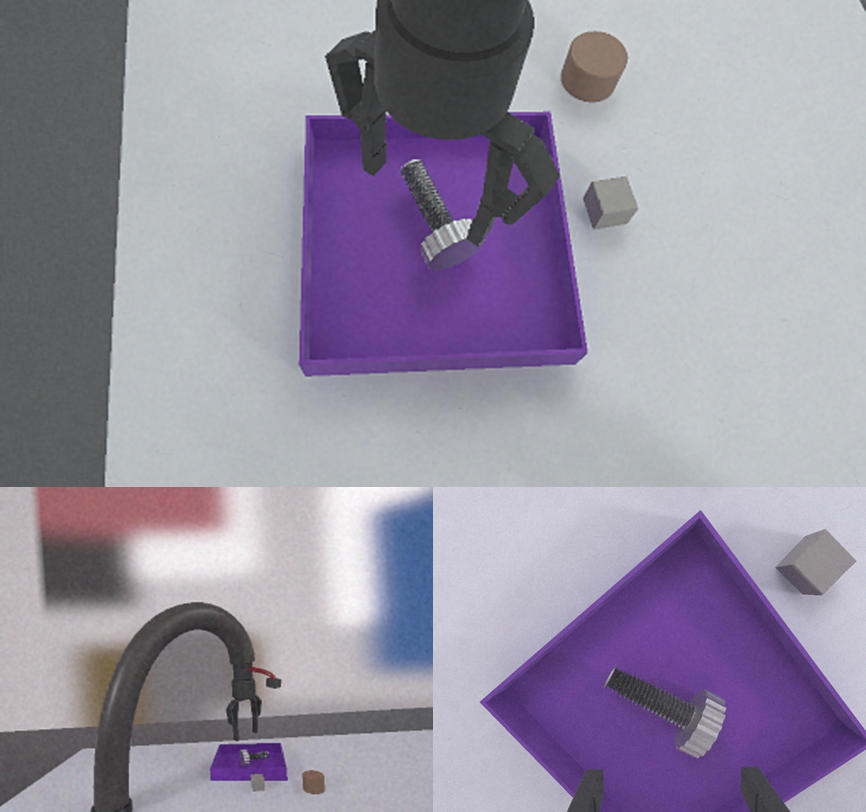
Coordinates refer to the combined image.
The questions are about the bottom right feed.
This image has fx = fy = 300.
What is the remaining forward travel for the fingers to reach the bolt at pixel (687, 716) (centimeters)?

about 4.9 cm

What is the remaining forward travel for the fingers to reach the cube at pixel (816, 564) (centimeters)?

about 4.8 cm

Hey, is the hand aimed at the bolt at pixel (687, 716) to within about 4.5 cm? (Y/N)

Y

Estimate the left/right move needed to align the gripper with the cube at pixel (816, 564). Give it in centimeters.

right 9.5 cm

